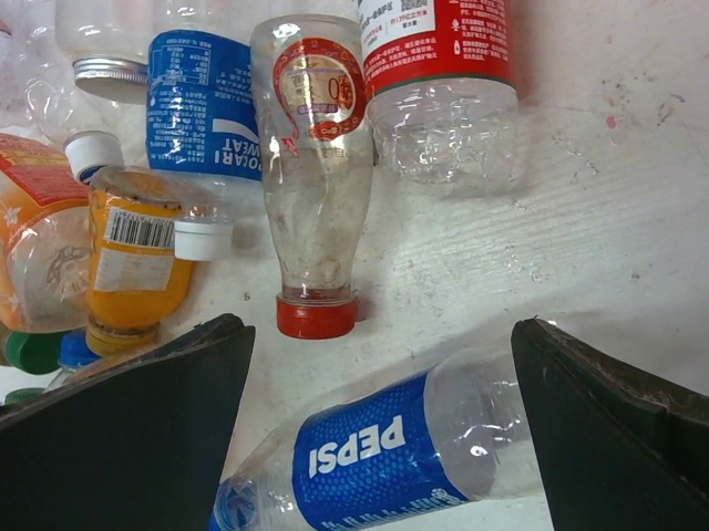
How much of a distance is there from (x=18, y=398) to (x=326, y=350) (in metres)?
0.250

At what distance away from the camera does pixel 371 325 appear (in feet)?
0.846

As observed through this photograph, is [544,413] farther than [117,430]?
Yes

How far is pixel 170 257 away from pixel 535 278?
206mm

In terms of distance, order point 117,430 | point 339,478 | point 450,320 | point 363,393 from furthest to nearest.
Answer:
point 363,393, point 450,320, point 339,478, point 117,430

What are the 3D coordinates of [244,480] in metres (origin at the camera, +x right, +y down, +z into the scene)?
(-0.059, 0.117, 0.264)

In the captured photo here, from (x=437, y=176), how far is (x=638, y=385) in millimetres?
118

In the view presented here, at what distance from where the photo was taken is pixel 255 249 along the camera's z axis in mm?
299

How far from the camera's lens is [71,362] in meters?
0.333

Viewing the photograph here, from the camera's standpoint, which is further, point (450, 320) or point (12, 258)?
point (12, 258)

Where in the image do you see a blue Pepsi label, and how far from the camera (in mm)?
(377,454), 191 mm

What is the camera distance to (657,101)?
0.188 m

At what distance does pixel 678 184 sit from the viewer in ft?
0.605

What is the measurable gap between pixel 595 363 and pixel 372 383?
6.72 inches

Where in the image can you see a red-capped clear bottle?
(314, 166)

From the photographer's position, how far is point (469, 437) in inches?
6.76

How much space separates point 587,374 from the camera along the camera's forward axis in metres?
0.092

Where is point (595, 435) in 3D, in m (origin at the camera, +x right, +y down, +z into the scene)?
(0.046, 0.033, 0.089)

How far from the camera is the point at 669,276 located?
187 mm
